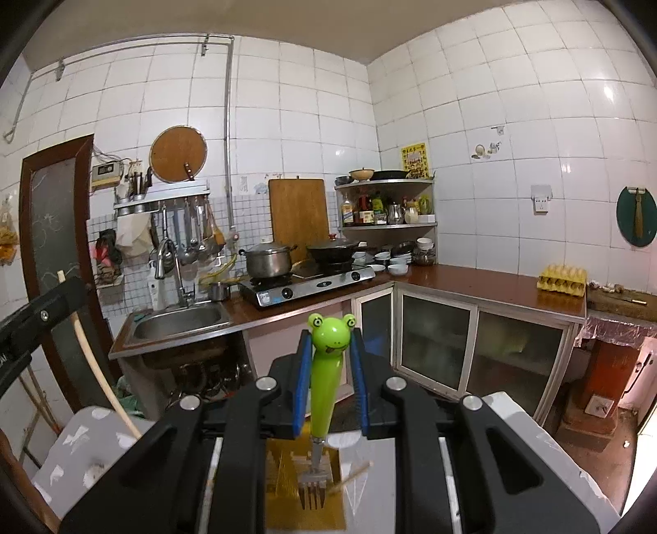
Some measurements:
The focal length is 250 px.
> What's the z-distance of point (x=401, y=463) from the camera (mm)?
45mm
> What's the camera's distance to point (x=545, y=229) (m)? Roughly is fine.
1.10m
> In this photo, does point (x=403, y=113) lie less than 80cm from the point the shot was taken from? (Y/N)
N
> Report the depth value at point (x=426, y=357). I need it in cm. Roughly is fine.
141cm
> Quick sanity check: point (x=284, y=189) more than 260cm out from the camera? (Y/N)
N
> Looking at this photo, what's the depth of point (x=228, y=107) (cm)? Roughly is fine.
132cm
